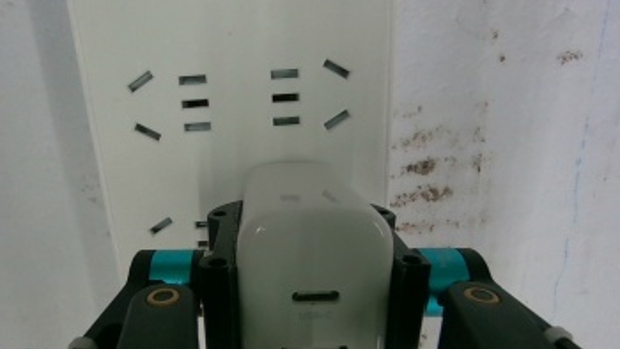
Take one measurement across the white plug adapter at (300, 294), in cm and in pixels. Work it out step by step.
Real size: about 2.9 cm
Edge pixels: (240, 294), (387, 294)
Size in the image = 387 - 240 = 147 px
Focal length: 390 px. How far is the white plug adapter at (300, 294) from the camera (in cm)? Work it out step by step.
Distance = focal length * real size / size in the image = 390 * 2.9 / 147 = 7.7 cm
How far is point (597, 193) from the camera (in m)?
0.147
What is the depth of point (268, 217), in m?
0.071
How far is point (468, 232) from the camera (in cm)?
15.1
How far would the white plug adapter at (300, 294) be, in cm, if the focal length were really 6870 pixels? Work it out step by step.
Distance = focal length * real size / size in the image = 6870 * 2.9 / 147 = 135.5 cm
